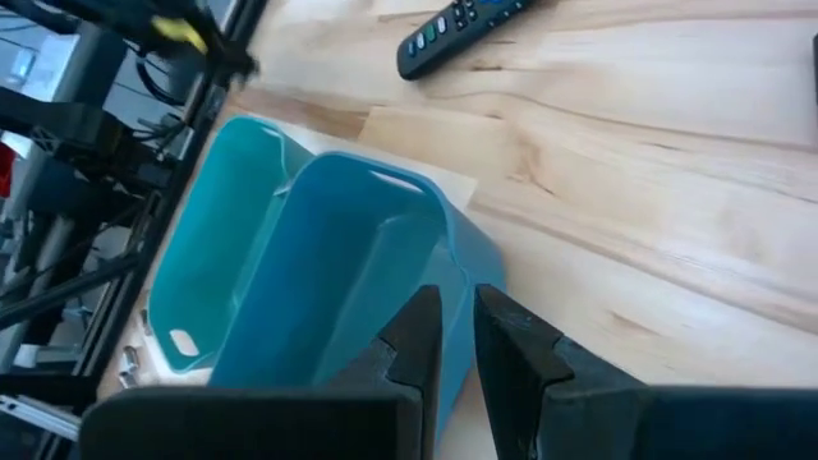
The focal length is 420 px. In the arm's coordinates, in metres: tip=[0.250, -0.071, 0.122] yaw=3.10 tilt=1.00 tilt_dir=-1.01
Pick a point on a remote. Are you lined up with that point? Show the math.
Remote: pixel (467, 19)
Spot straight below the gripper: (612, 353)
Offset right in the picture: about -0.050 m
Offset up in the picture: about 0.236 m
Picture right, in the arm's axes = (cos(yaw), sin(yaw)) = (cos(3.10), sin(3.10)) = (-0.999, 0.042)
Picture up, in the arm's axes = (-sin(yaw), cos(yaw)) = (-0.042, -0.999)
Move = offset right * picture right + offset up * picture up = -0.050 * (-0.999, 0.042) + 0.236 * (-0.042, -0.999) = (0.040, -0.238) m
Goal = tip + move = (0.250, -0.071) + (0.040, -0.238) = (0.290, -0.309) m
Distance to move = sqrt(0.040^2 + (-0.238)^2) = 0.241 m
Lined up (within 0.02 m)? 0.241 >= 0.02, so no
